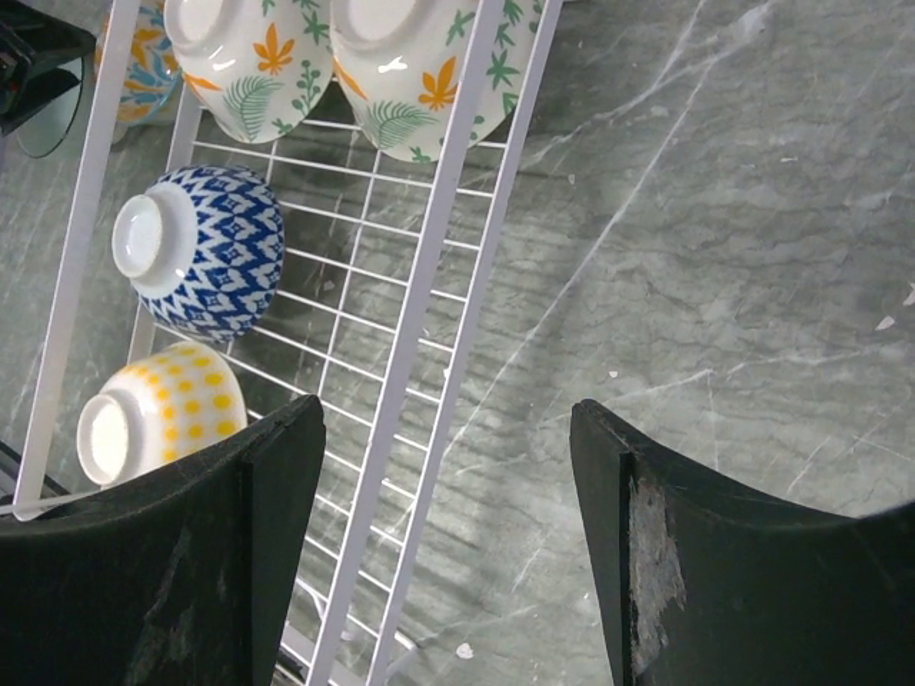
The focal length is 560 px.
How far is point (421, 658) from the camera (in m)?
0.334
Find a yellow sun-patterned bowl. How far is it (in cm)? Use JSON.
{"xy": [173, 403], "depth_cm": 32.5}
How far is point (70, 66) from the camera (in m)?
0.444
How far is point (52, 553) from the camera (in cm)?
5.0
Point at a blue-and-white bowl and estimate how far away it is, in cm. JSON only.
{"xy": [195, 242], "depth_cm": 31.2}
